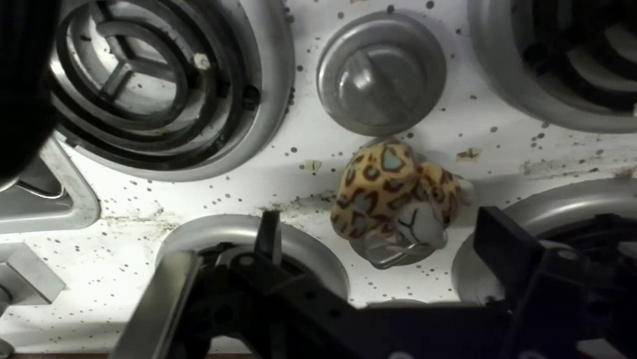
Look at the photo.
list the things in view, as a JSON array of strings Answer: ["leopard-print plush toy", "white stovetop", "coil burners", "grey knob", "black gripper parts"]
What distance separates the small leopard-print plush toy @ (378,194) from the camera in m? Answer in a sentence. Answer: The estimated depth of the small leopard-print plush toy @ (378,194) from the camera is 0.160 metres.
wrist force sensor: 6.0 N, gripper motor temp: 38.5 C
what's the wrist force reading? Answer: The wrist force sensor reads 6.0 N.
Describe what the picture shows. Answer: A leopard-print plush toy sits among the coil burners of a speckled white stovetop, with black gripper parts in the foreground.
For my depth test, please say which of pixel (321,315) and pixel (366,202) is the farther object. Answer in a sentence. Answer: Between pixel (366,202) and pixel (321,315), the one that lies farther from the camera is pixel (366,202).
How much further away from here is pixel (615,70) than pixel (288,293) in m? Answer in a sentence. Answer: The depth gap between pixel (288,293) and the farther pixel (615,70) is 0.041 metres.
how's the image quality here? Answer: Slightly soft and grainy, uneven lighting
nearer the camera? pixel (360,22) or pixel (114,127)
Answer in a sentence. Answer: Between pixel (360,22) and pixel (114,127), the one closer to the camera is pixel (360,22).
